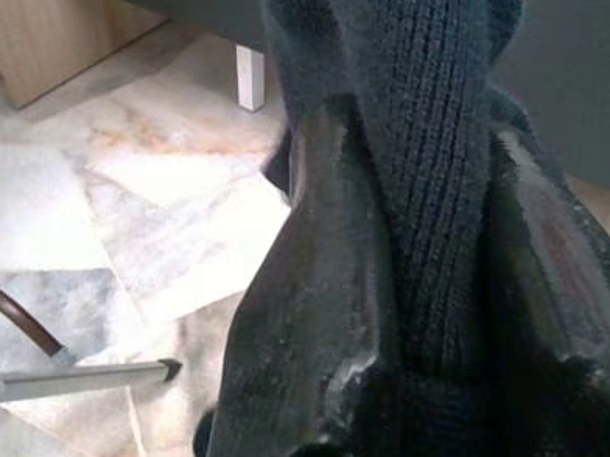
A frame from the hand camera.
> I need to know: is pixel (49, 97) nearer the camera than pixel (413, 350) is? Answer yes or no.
No.
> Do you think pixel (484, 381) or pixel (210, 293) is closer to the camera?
Pixel (484, 381).
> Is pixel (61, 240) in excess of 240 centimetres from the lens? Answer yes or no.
No.
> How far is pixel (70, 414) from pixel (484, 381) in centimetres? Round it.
~82 centimetres.
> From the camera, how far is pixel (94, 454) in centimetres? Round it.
~76 centimetres.
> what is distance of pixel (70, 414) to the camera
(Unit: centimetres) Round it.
~79 centimetres.
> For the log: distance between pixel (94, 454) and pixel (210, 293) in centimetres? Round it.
~26 centimetres.
